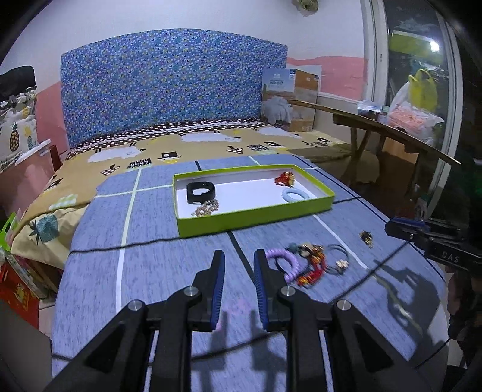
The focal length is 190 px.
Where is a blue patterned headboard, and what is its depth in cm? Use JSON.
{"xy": [169, 84], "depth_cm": 109.9}
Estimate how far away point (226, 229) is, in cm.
26.5
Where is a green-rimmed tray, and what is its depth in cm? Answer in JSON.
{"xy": [256, 216], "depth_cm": 27.1}
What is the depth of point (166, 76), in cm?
104.9
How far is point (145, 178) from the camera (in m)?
0.402
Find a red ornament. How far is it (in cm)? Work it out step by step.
Location: (285, 178)
Edge pixels: (276, 177), (295, 180)
Size in the image = √((295 - 276)² + (180 - 177)²) = 19 px
Real size ≈ 4.2 cm
Depth = focal length · real size / size in the image = 190 · 4.2 / 19 = 42.0 cm
